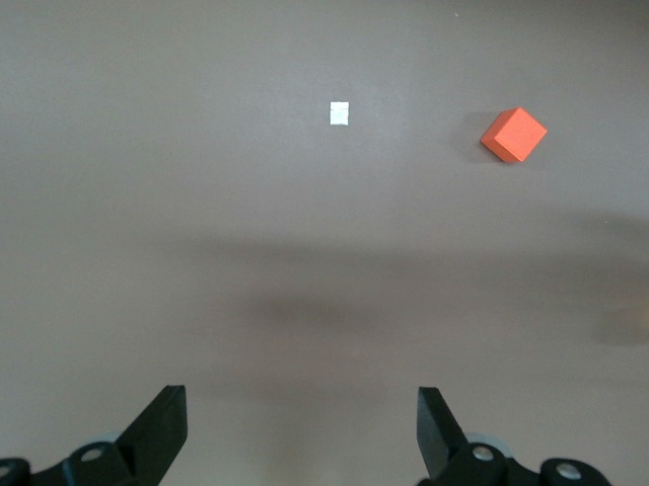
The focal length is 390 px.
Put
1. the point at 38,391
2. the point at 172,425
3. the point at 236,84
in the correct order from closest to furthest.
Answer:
the point at 172,425 < the point at 236,84 < the point at 38,391

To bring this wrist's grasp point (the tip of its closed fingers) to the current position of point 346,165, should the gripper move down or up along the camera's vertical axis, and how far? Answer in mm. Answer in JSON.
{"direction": "up", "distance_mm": 175}

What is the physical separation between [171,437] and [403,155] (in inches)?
18.60

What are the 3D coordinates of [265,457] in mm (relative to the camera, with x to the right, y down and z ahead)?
(-101, 339, 631)

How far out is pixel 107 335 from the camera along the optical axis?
1.919 ft

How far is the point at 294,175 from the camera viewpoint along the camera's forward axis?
1.778 ft

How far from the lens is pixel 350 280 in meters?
0.574

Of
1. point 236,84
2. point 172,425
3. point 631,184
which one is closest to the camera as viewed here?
point 172,425

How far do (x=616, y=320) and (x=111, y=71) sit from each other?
2.637 feet

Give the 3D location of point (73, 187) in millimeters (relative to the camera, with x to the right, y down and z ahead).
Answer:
(-352, -83, 540)

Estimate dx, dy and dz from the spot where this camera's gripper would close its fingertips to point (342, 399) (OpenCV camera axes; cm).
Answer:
(3.3, 17.5, 44.7)

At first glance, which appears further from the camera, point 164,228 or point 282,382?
point 282,382

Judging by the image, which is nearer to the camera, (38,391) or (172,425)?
(172,425)

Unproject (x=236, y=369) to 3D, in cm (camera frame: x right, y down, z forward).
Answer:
(-13.9, 18.6, 59.9)

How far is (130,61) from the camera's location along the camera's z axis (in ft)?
1.669

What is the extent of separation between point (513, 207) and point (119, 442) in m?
0.559

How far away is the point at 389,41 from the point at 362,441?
0.595 m

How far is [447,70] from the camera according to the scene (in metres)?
0.517

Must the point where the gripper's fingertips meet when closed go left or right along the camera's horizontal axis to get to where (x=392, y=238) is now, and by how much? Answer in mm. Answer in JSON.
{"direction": "right", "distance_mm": 103}

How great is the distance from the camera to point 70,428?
61.5 centimetres

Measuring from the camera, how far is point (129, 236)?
555mm

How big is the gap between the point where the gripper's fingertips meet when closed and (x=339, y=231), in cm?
40.4

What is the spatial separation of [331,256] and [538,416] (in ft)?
1.396

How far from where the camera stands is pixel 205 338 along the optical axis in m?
0.588

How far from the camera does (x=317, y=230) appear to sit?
55.8cm

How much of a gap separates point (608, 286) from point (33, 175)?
84.0 cm

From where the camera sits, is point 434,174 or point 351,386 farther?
point 351,386
